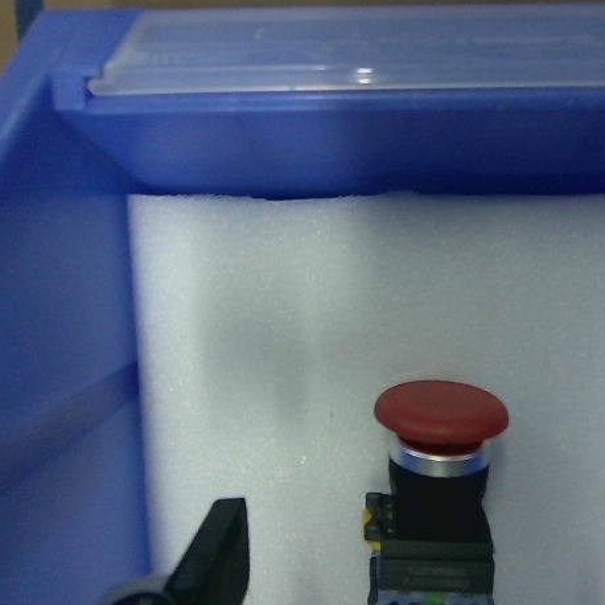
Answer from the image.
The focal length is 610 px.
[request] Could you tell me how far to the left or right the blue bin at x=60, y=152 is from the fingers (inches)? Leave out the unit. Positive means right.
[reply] -3.8
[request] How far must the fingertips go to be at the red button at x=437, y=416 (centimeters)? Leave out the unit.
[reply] 2.5
